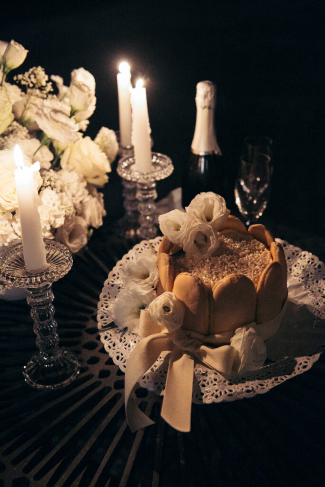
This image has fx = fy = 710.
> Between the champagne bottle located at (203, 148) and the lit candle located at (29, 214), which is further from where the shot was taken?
champagne bottle
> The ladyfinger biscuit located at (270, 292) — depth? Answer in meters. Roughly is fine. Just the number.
0.83
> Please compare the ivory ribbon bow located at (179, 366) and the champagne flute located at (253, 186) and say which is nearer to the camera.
ivory ribbon bow
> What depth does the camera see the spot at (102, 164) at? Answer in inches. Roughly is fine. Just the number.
43
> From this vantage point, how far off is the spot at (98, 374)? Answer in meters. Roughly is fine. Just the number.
0.91
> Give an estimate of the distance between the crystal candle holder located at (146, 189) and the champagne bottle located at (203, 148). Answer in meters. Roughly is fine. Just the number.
0.11
